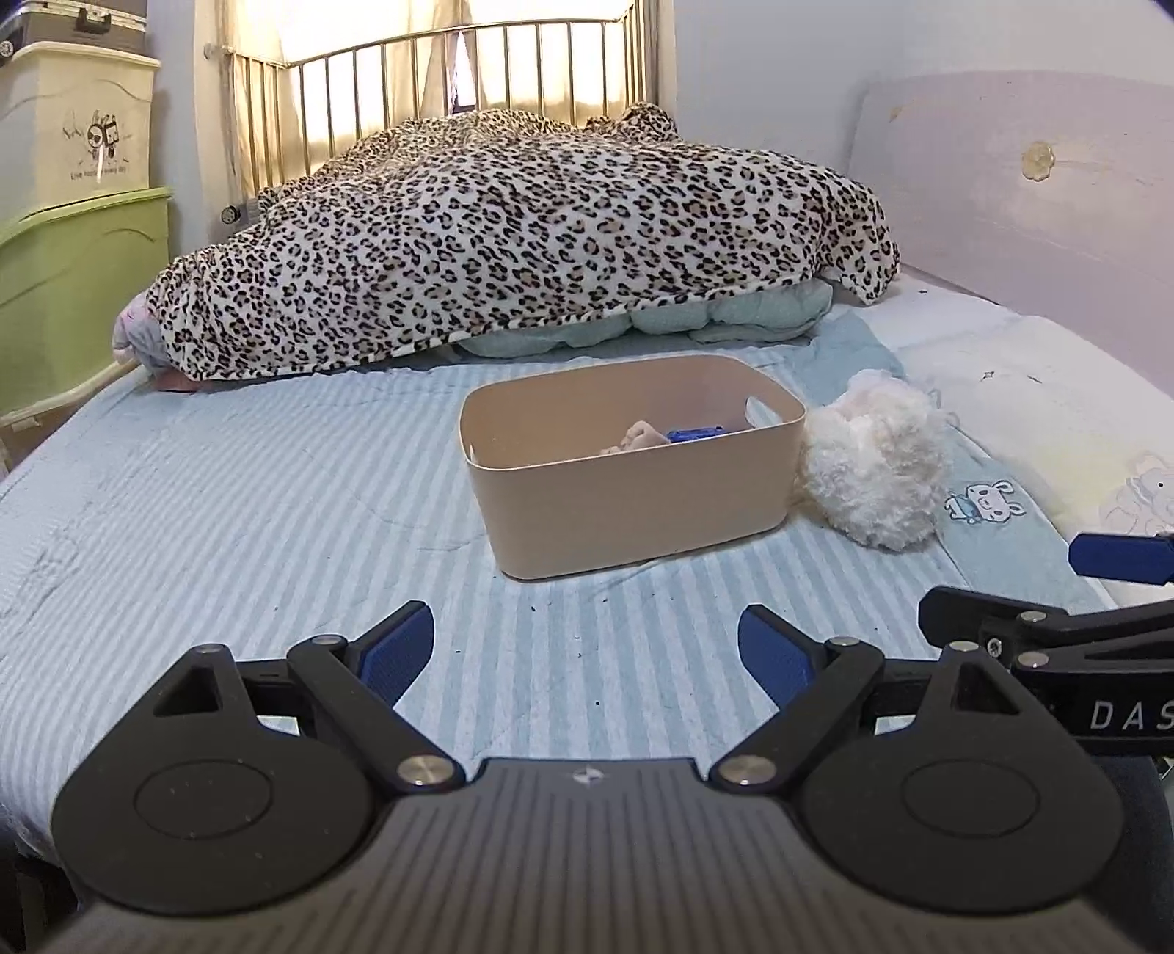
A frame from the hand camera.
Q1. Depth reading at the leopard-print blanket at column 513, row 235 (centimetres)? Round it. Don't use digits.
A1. eighty-two centimetres

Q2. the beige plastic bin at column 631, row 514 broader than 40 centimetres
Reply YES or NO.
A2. NO

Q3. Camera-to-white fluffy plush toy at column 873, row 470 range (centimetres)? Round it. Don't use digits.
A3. forty-five centimetres

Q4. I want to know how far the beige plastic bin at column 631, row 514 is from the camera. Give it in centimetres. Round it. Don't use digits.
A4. forty-four centimetres

